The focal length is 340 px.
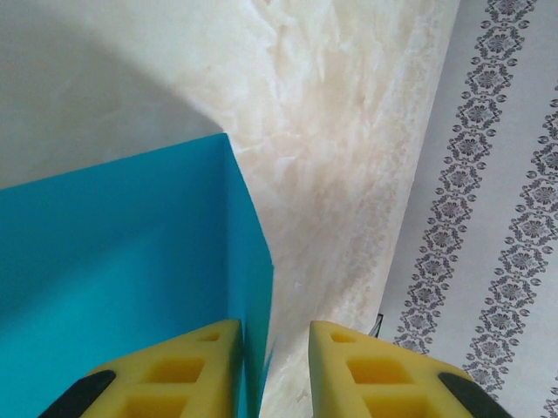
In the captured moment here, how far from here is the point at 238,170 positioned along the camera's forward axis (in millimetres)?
140

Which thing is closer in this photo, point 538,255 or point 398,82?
point 398,82

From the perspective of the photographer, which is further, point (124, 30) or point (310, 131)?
point (310, 131)

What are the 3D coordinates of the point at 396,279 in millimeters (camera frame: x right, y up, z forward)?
(253, -138, 703)

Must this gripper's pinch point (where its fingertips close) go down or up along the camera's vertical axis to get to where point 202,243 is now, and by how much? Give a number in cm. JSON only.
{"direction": "up", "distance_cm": 2.1}

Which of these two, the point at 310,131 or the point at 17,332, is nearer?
the point at 17,332

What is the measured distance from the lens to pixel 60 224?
0.300ft

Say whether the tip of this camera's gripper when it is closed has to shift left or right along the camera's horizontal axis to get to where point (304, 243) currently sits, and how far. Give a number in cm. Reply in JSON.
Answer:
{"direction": "right", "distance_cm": 2.2}

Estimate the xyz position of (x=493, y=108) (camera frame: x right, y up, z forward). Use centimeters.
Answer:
(38.8, 18.2, 59.7)

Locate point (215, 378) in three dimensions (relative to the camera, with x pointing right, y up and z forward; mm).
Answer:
(-11, -31, 63)

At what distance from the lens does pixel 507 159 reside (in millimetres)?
594

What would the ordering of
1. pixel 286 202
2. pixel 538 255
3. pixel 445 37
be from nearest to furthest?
pixel 286 202 → pixel 445 37 → pixel 538 255

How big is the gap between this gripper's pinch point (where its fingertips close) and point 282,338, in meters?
0.176

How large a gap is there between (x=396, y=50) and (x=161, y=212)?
11.50 inches

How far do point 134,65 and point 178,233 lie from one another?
0.060 m

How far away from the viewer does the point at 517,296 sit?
23.80 inches

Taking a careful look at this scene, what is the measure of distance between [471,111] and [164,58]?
0.655 metres

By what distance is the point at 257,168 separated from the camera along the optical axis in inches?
6.62

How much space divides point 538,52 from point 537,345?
0.500 m

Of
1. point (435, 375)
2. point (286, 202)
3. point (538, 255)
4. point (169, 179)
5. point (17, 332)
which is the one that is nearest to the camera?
point (435, 375)

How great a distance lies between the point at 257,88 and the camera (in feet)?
0.497

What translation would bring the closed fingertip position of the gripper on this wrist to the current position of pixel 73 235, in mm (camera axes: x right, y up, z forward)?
(-57, 28, 2)

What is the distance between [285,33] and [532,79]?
608 millimetres

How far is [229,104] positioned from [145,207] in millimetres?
55

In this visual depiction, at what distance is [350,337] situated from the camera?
0.081m

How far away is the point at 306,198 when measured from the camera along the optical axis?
229mm

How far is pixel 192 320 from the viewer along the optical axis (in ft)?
0.502
